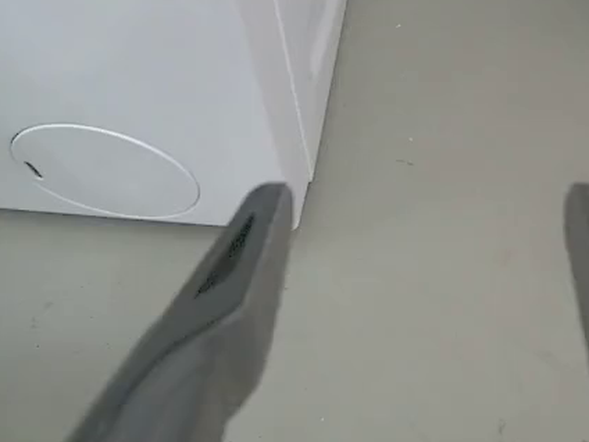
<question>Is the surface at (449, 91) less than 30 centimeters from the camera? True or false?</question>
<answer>False.</answer>
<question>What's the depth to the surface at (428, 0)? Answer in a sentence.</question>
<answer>The camera depth at the surface at (428, 0) is 63.5 centimeters.</answer>
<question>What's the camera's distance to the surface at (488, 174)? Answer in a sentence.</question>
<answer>The distance between the camera and the surface at (488, 174) comes out to 52.3 centimeters.</answer>
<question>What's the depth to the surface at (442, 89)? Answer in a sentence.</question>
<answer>Measured from the camera, the surface at (442, 89) is 57.5 centimeters away.</answer>
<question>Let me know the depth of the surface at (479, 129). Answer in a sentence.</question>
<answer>Looking through the camera, the surface at (479, 129) is about 54.7 centimeters away.</answer>
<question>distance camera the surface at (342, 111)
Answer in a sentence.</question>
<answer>The surface at (342, 111) sits 57.6 centimeters from the camera.</answer>
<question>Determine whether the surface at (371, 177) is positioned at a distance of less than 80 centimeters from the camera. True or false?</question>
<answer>True.</answer>
